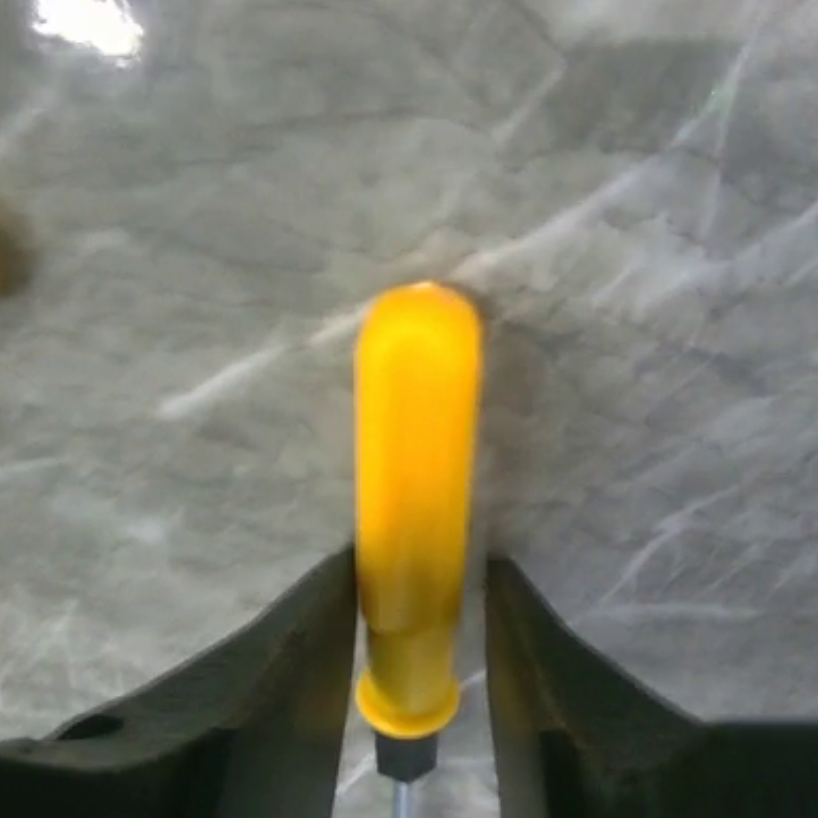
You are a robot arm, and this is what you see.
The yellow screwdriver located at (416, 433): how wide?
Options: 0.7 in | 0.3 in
0.7 in
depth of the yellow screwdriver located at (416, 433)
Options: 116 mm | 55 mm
116 mm
